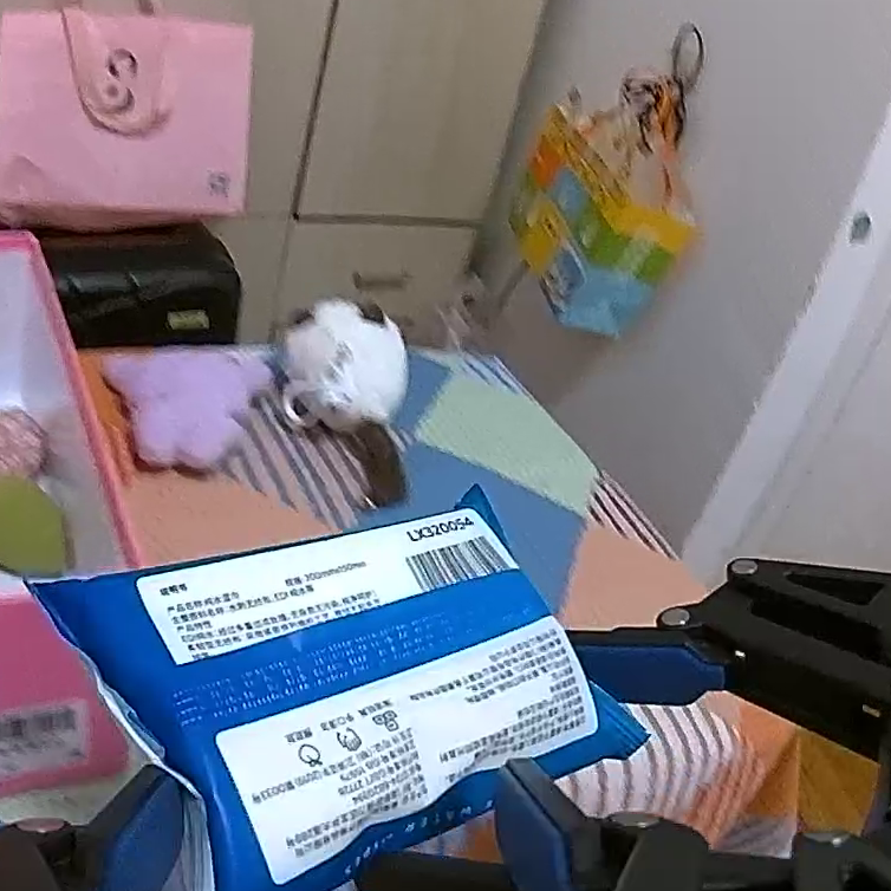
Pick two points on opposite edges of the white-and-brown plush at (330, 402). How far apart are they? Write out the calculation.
Physical size ≈ 7.4 cm
Opposite edges: (280, 402), (401, 403)
Size in the image = √((401 - 280)² + (403 - 402)²) = 121 px
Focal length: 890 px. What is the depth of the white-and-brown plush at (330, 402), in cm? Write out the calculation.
Distance = focal length · physical size / size in the image = 890 · 7.4 / 121 = 54.4 cm
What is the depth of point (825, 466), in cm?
102.0
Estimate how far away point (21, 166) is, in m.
0.894
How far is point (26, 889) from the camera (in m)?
0.083
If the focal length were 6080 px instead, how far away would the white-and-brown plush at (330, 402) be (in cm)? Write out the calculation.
Distance = focal length · physical size / size in the image = 6080 · 7.4 / 121 = 371.8 cm
